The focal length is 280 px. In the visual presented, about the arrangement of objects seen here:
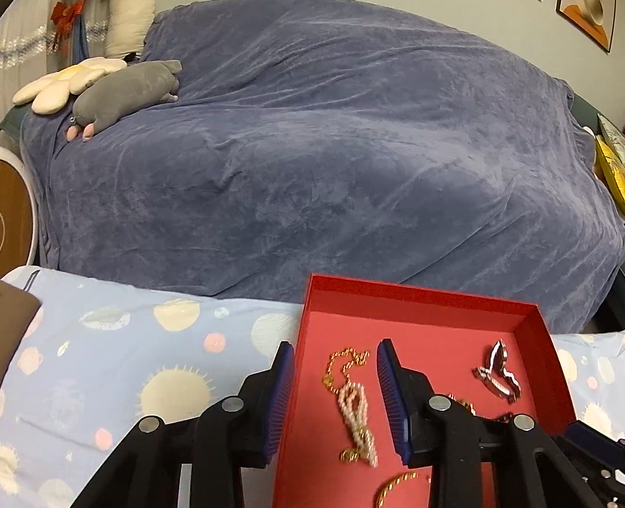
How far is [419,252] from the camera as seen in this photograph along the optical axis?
65.7 centimetres

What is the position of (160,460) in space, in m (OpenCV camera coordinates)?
(-0.042, 0.053, 0.053)

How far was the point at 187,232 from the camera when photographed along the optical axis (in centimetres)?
69.8

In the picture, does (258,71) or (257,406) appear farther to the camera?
(258,71)

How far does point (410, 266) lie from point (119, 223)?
0.801 m

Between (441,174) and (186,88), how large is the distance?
99.2 centimetres

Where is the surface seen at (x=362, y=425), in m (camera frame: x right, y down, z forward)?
(0.035, 0.124, 0.179)

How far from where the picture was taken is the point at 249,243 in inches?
27.32

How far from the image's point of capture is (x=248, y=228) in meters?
0.676

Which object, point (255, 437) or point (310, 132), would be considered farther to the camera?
point (310, 132)

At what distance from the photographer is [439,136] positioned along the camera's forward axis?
2.493 ft

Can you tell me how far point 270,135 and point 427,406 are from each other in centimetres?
67.1

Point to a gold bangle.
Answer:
(393, 507)

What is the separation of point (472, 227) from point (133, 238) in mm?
907

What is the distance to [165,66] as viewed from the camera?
0.796 meters

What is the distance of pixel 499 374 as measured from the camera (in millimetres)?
213

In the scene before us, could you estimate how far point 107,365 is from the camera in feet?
0.640

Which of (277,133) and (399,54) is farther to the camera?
(399,54)
